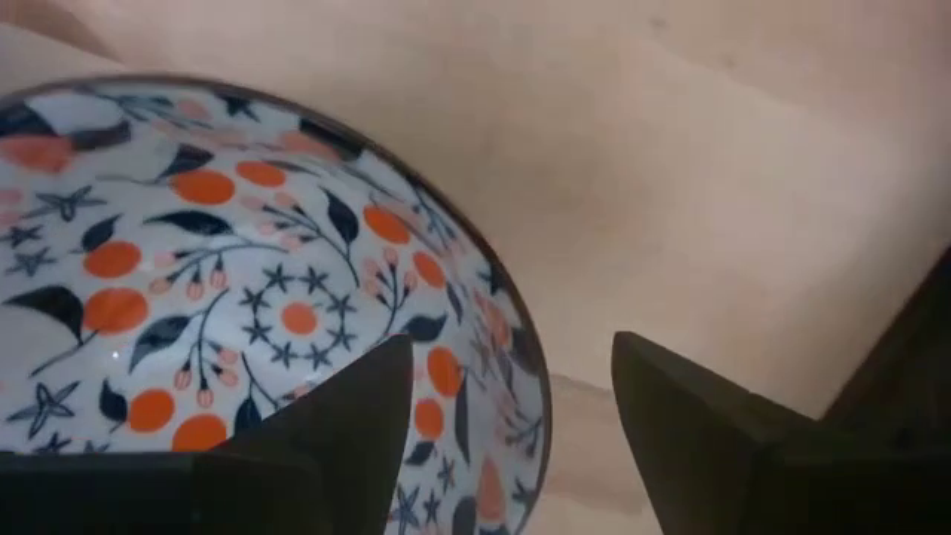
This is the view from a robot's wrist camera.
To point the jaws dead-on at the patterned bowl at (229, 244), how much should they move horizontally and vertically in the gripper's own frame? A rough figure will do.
Left 3 inches and up 1 inch
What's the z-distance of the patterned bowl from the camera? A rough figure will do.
Approximately 5 inches
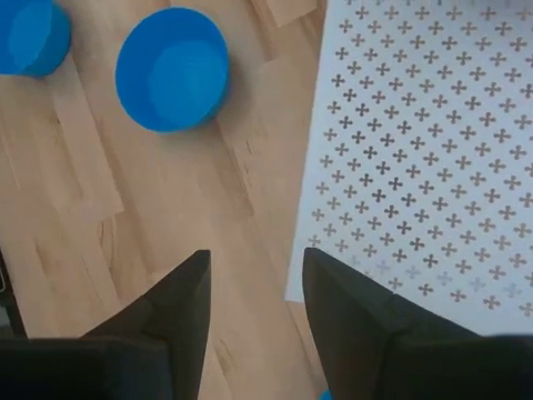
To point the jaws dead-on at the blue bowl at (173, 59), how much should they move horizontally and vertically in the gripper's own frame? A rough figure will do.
Left 3 inches and up 3 inches
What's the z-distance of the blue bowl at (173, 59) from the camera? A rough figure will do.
Approximately 15 inches
